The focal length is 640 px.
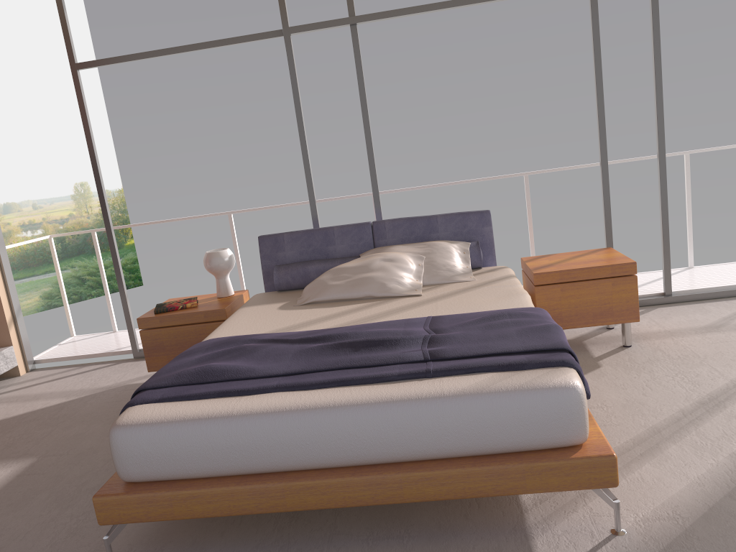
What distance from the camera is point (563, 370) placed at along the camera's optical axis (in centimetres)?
238

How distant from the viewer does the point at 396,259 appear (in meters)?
4.08

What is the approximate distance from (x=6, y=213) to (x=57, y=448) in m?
19.6

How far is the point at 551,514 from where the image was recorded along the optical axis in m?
2.45

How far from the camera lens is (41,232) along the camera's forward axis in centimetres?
2124

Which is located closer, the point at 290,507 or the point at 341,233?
the point at 290,507

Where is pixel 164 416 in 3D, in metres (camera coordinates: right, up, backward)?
(-0.79, -0.54, -2.47)

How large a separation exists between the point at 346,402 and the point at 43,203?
21.9 m

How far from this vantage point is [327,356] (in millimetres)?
2806

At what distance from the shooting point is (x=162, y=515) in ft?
8.00

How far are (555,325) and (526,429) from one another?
66 centimetres

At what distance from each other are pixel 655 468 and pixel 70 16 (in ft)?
78.9

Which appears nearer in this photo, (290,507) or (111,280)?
(290,507)

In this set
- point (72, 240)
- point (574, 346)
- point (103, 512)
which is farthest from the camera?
point (72, 240)

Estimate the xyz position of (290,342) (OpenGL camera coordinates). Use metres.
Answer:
(-0.38, -0.32, -3.08)

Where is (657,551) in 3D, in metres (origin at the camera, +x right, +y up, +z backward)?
(0.98, -0.94, -2.17)

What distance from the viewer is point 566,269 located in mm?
3979

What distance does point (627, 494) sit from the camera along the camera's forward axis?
252 cm

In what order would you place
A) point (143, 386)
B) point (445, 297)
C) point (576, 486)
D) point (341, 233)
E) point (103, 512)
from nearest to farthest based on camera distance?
point (576, 486), point (103, 512), point (143, 386), point (445, 297), point (341, 233)

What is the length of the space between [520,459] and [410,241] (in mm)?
2410

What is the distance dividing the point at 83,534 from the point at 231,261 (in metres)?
2.17

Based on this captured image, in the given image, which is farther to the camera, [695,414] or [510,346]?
[695,414]

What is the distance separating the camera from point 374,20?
466cm
